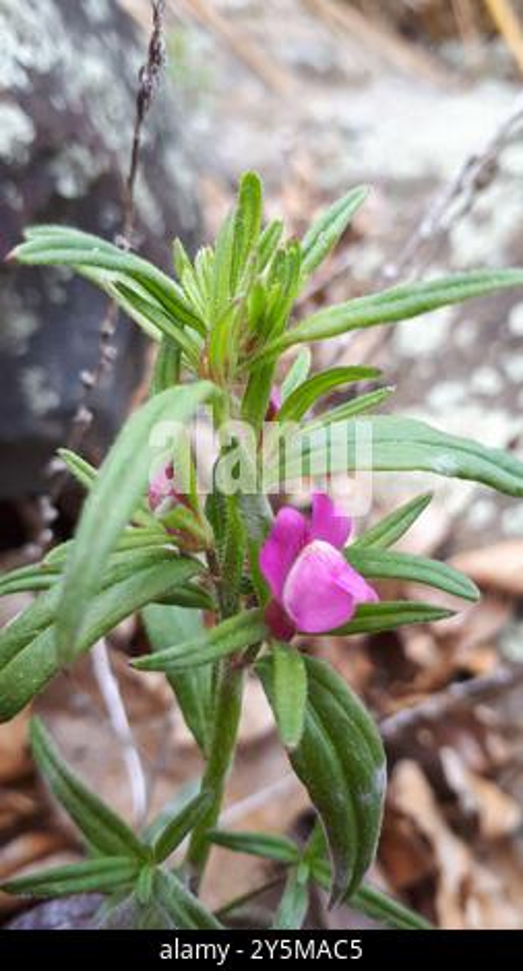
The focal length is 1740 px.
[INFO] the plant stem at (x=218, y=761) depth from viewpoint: 202 mm
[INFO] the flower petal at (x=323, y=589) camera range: 175 mm
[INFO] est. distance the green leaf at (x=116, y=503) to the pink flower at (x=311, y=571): 30 mm
